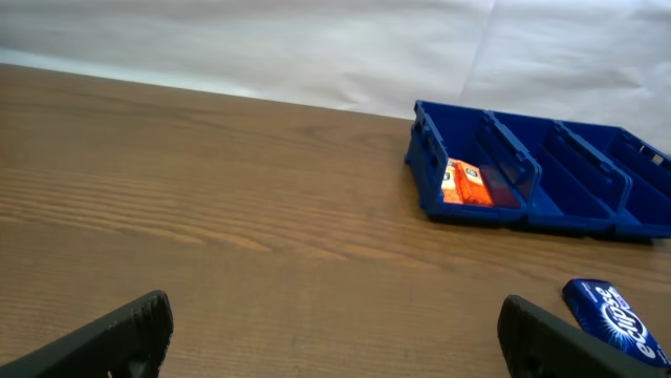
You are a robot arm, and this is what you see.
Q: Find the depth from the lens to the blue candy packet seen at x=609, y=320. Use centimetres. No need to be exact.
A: 26 centimeters.
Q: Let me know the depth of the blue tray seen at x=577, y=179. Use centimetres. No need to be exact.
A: 41 centimeters.
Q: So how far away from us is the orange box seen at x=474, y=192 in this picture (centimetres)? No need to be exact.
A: 39 centimeters.
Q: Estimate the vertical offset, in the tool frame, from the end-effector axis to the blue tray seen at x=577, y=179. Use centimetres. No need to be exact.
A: Down by 10 centimeters.
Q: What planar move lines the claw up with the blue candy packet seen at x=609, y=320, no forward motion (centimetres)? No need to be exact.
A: Right by 21 centimeters / down by 14 centimeters.
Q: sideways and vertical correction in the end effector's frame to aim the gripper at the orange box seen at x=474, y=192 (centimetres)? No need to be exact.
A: Right by 15 centimeters / down by 10 centimeters.
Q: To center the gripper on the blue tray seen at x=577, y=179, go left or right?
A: Right.
